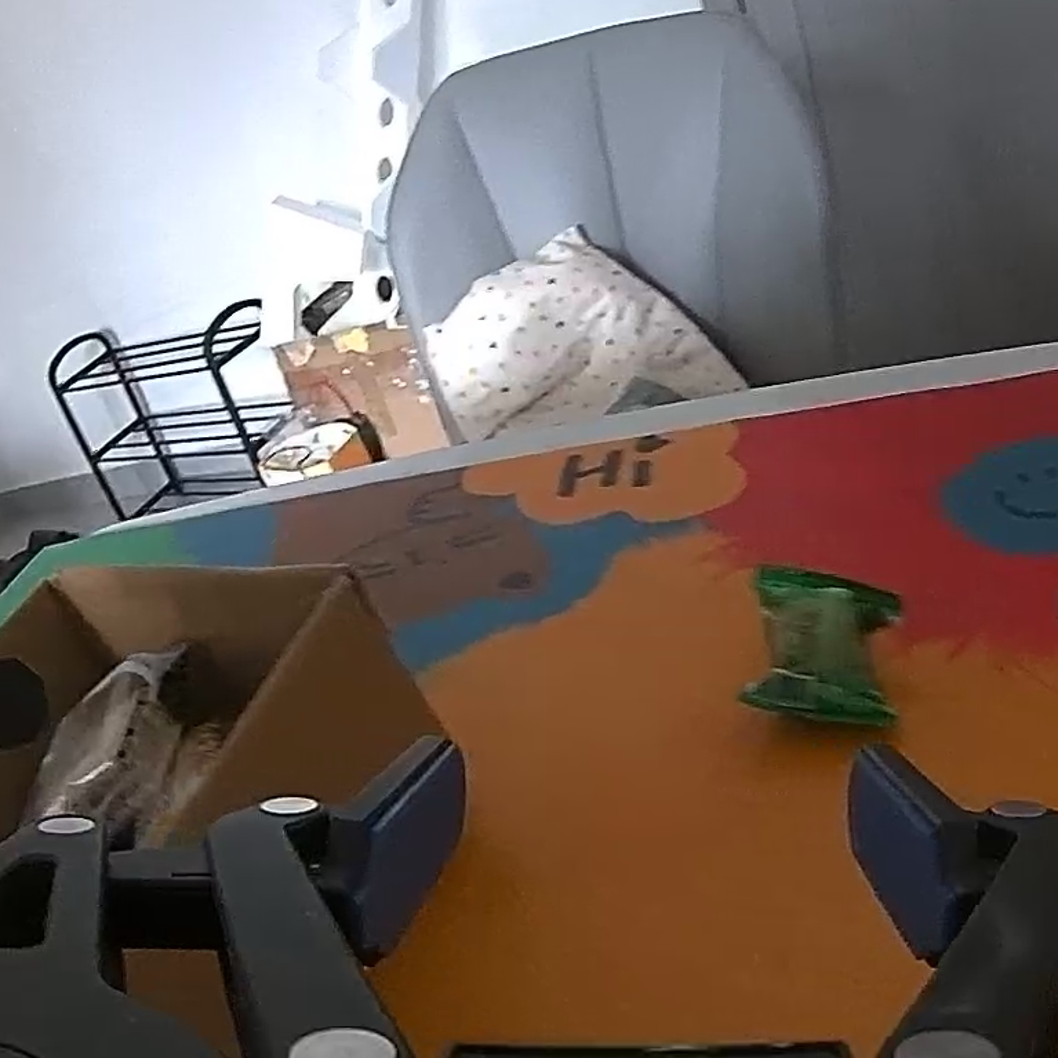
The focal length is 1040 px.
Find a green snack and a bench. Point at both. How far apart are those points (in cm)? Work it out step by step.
Green snack: pixel (820, 646), depth ≈ 33.3 cm
Bench: pixel (647, 846), depth ≈ 31.6 cm
Difference in the image plane ≈ 8.4 cm
Depth difference = 33.3 - 31.6 = 1.7 cm
Distance = √(difference in the image plane² + depth difference²) = √(8.4² + 1.7²) = 8.6 cm
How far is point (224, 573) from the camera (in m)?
0.32
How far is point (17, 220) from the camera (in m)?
2.15
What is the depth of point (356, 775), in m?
0.29
